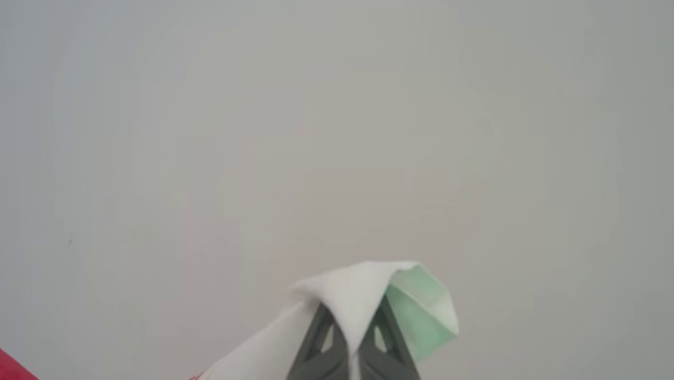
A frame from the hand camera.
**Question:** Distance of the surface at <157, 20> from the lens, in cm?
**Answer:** 48.8 cm

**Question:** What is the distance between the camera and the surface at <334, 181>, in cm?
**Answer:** 42.5 cm

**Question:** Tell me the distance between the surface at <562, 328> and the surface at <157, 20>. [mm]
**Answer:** 510 mm

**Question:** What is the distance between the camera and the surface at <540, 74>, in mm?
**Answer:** 347 mm

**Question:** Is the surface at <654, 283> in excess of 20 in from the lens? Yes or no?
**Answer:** No

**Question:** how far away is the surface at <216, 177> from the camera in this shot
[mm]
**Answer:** 477 mm

